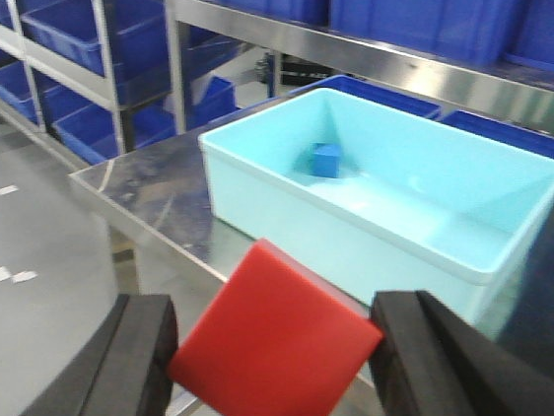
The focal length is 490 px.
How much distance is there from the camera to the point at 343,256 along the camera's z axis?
1.488ft

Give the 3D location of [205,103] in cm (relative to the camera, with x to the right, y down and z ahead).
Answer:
(-27.8, -40.9, 187.5)

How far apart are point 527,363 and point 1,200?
1.98 metres

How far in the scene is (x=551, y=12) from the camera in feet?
2.60

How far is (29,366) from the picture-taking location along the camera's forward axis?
1.30m

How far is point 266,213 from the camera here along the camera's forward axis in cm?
50.0

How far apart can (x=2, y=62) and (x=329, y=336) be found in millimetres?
2757

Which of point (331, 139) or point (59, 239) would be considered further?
point (59, 239)

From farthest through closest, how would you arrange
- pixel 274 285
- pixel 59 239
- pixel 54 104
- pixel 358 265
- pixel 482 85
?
pixel 54 104 → pixel 59 239 → pixel 482 85 → pixel 358 265 → pixel 274 285

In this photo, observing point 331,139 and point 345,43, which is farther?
point 345,43

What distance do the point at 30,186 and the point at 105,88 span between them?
30.22 inches

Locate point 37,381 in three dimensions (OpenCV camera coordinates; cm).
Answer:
(-61.6, 44.6, 126.8)

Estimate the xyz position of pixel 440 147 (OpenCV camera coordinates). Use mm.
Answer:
(193, -72, 578)

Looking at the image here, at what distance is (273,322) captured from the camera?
111mm

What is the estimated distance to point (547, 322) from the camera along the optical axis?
440 millimetres

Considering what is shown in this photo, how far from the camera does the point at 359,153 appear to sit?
654 millimetres

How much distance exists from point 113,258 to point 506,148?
0.53m

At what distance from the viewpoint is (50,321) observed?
1.43 metres

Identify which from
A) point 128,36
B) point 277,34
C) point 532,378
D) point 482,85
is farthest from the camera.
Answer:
point 128,36

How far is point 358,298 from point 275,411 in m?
0.36

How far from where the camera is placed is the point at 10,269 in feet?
5.22

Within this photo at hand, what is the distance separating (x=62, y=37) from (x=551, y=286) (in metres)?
1.51
